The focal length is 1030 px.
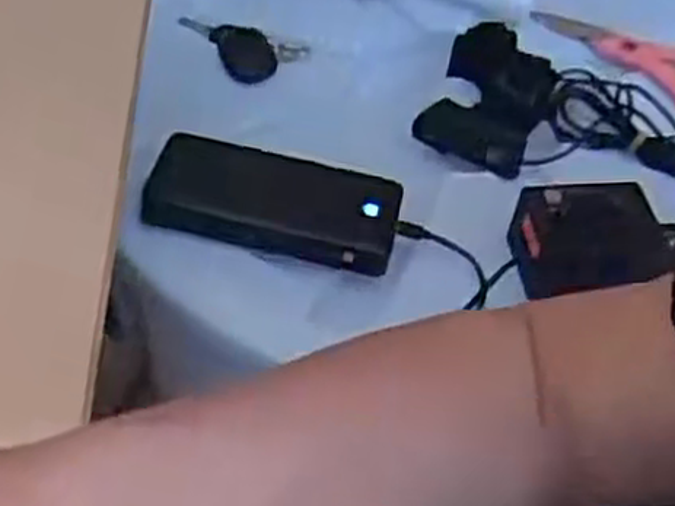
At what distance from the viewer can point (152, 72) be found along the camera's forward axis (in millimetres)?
769

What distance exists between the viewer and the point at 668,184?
0.717 metres

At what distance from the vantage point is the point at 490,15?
85.6 cm

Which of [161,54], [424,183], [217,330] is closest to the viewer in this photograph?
[217,330]

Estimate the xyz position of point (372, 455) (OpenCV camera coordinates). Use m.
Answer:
(0.011, 0.064, 0.331)

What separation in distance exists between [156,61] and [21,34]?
0.107m

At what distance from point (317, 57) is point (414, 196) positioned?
15.6 cm

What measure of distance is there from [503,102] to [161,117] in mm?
247

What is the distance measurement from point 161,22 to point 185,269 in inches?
11.54

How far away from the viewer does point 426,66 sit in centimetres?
82.3

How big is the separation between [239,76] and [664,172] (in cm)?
31.1

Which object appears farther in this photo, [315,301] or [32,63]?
[32,63]

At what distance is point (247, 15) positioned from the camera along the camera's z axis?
0.813 meters

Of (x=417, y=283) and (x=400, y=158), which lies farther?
(x=400, y=158)

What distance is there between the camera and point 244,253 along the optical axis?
0.628m

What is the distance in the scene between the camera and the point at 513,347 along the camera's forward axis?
38.9 centimetres

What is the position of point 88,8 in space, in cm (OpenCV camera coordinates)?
(-17.6, -17.3, 71.1)

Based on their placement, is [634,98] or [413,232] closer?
[413,232]

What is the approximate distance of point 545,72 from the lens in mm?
764

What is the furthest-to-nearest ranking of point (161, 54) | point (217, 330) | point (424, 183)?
point (161, 54), point (424, 183), point (217, 330)

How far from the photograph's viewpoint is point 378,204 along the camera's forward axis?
0.643 meters

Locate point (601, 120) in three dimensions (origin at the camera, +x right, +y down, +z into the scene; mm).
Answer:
(188, -96, 746)

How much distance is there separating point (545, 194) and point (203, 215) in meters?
0.211
